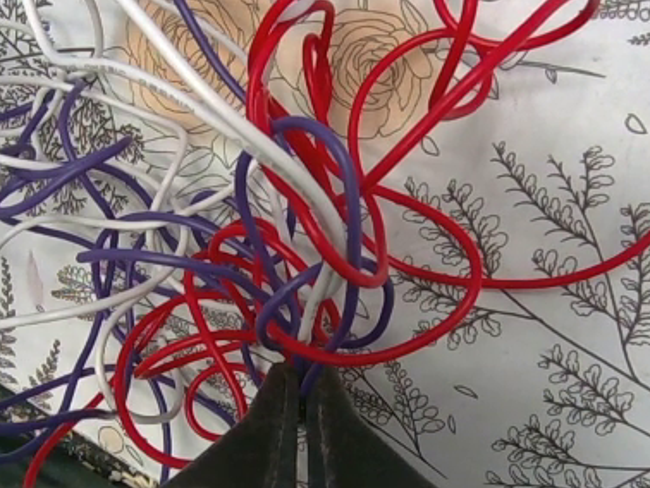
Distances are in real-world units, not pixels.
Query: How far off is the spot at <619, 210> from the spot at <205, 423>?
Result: roughly 10.6 centimetres
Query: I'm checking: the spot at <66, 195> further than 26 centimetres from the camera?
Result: no
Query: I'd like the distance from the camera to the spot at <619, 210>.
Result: roughly 12.5 centimetres
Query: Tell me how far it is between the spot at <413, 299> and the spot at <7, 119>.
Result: roughly 11.9 centimetres
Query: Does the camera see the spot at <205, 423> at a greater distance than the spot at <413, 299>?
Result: yes
